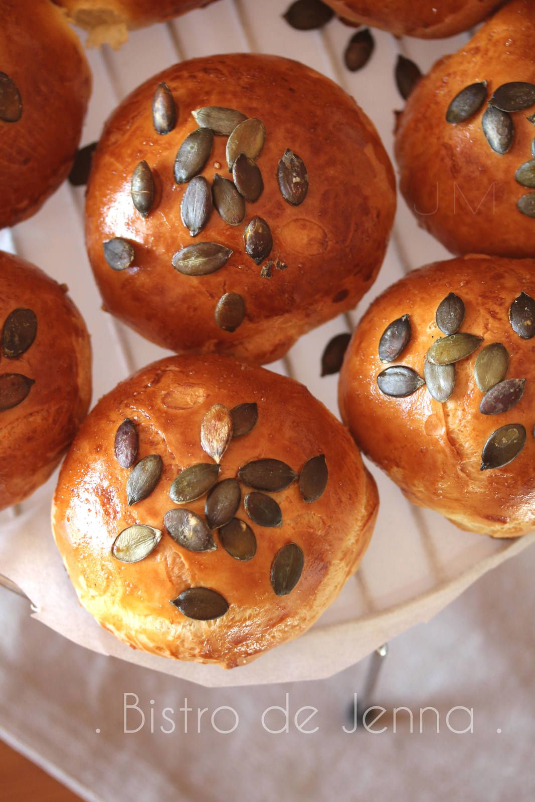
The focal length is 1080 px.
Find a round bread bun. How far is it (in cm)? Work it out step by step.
Pixel: (213, 569)
Endpoints: (59, 549), (365, 470)
Span in the image = sqrt((365 - 59)^2 + (549 - 470)^2) = 316 px
True span ≈ 7.1 cm
Depth = focal length * true span / span in the image = 1080 * 7.1 / 316 = 24.3 cm
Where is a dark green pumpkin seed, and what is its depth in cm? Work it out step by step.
Pixel: (200, 258)
Endpoints: (172, 264), (231, 252)
Span in the image = sqrt((231 - 172)^2 + (264 - 252)^2) = 60 px
True span ≈ 1.4 cm
Depth = focal length * true span / span in the image = 1080 * 1.4 / 60 = 25.2 cm
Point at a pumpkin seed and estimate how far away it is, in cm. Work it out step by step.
Pixel: (196, 204)
Endpoints: (192, 236), (200, 176)
Span in the image = sqrt((200 - 192)^2 + (236 - 176)^2) = 61 px
True span ≈ 1.4 cm
Depth = focal length * true span / span in the image = 1080 * 1.4 / 61 = 24.8 cm
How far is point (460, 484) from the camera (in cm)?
24.7
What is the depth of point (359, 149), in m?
0.257
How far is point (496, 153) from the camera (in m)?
0.253
